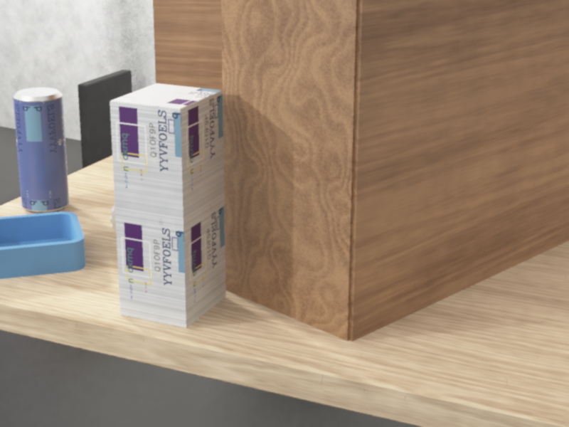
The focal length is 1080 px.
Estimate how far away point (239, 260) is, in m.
0.99
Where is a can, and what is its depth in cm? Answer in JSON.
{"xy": [41, 149], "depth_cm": 118.3}
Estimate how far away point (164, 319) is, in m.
0.94
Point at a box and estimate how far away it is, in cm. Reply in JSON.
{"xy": [169, 202], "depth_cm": 89.7}
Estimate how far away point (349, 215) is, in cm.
87.3
